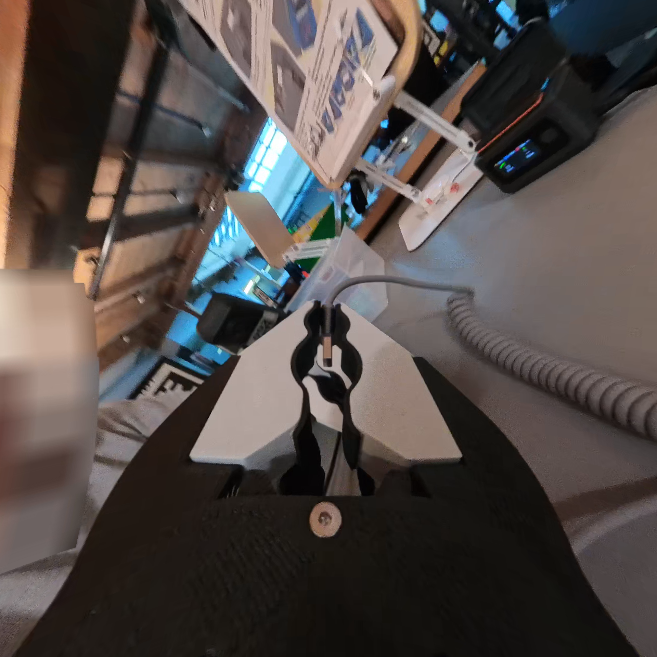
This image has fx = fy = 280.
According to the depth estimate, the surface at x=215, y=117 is 486.4 cm from the camera.
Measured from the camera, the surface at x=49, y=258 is 260.1 cm away.
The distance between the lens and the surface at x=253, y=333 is 26.5 cm.
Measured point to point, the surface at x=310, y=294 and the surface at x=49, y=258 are 347.8 cm apart.
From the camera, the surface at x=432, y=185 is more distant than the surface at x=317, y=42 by 12.6 cm.
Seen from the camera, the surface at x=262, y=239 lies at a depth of 78.4 cm.
